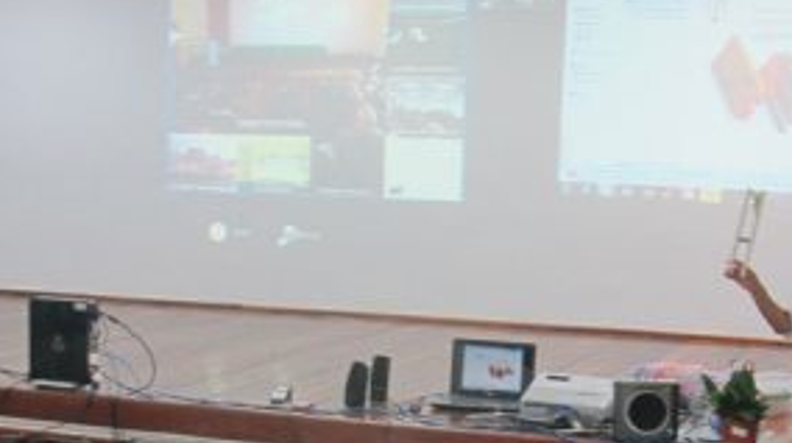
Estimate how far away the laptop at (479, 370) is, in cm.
521.5
